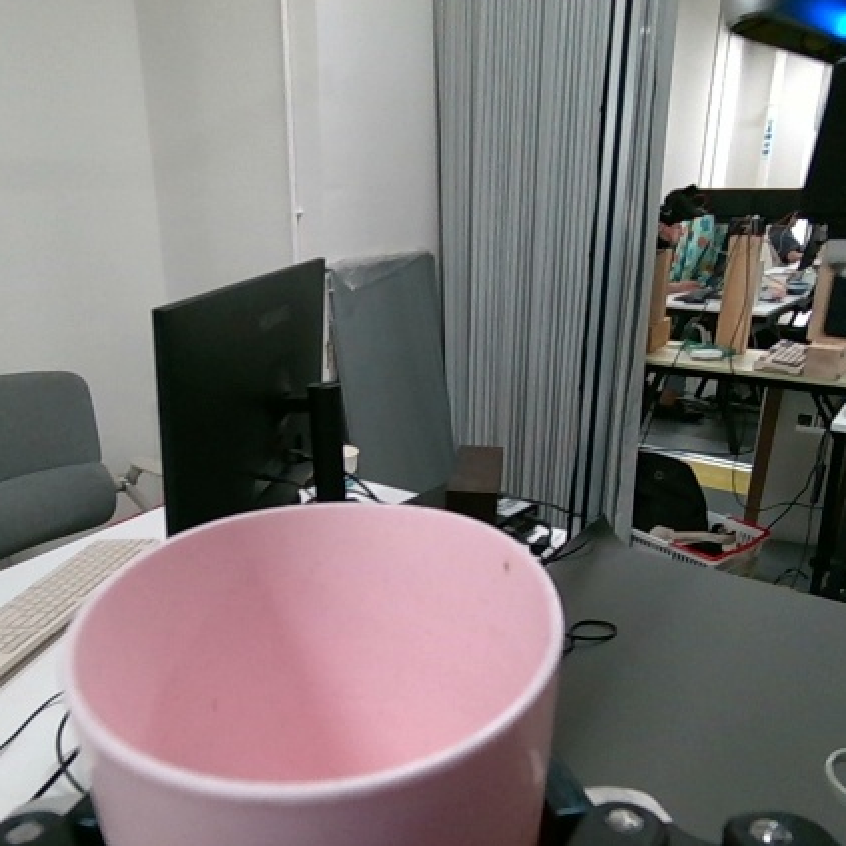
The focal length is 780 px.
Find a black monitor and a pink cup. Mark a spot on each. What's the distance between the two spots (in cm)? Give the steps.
Black monitor: at (248, 414), depth ≈ 90.3 cm
Pink cup: at (310, 687), depth ≈ 14.8 cm
Offset in the image plane ≈ 19.8 cm
Depth offset = 90.3 - 14.8 = 75.5 cm
Total distance = √(offset in the image plane² + depth offset²) = √(19.8² + 75.5²) = 78.1 cm
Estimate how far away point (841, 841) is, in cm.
69.6
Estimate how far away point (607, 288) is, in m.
1.202
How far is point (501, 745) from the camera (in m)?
0.088
